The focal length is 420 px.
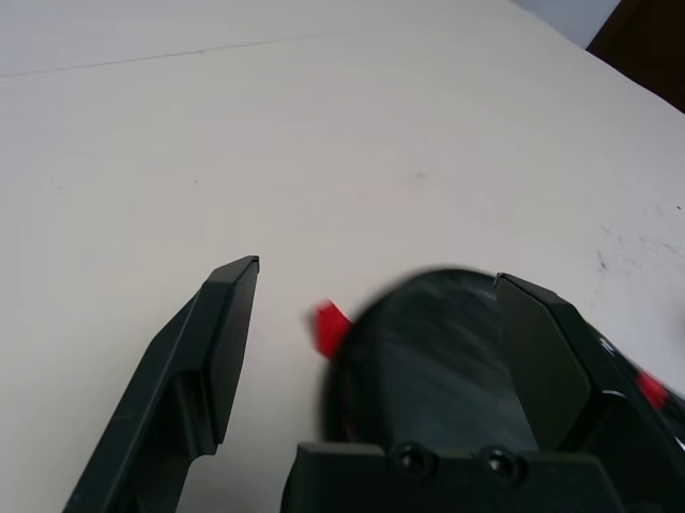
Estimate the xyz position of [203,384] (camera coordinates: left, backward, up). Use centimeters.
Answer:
(2.6, -8.0, -2.4)

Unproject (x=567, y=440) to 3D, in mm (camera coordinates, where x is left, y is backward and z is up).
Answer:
(-46, -86, -37)

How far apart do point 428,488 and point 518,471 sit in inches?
0.54

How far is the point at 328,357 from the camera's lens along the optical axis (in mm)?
217

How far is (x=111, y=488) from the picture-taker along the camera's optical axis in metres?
0.06

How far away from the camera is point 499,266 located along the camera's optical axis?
28.5cm

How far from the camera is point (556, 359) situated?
9.2 centimetres

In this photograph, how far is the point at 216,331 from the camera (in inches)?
3.40

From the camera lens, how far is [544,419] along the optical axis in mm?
95

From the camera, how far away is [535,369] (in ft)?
0.33

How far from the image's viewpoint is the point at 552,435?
9.0 centimetres

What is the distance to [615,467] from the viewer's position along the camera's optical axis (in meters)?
0.08

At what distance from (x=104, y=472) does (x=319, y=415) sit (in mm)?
147

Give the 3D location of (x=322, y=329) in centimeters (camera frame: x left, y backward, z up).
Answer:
(1.1, -22.5, -3.8)

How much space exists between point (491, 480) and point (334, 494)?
0.071ft

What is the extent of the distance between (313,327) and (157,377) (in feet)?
0.50
